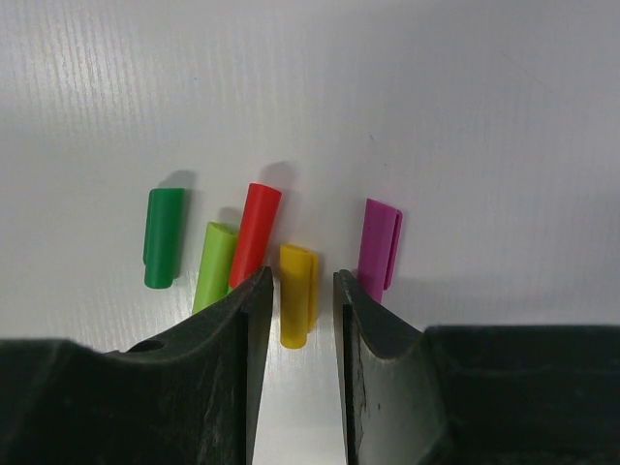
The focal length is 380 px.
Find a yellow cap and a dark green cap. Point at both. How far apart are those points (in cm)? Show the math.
Yellow cap: pixel (297, 292), depth ≈ 15.0 cm
Dark green cap: pixel (163, 237), depth ≈ 14.8 cm
Gap in the image plane ≈ 5.6 cm
Depth gap = 15.0 − 14.8 = 0.2 cm
Distance = √(gap in the image plane² + depth gap²) = √(5.6² + 0.2²) = 5.6 cm
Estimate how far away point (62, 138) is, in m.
0.150
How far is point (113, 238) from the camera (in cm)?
15.7
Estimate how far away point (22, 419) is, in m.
0.030
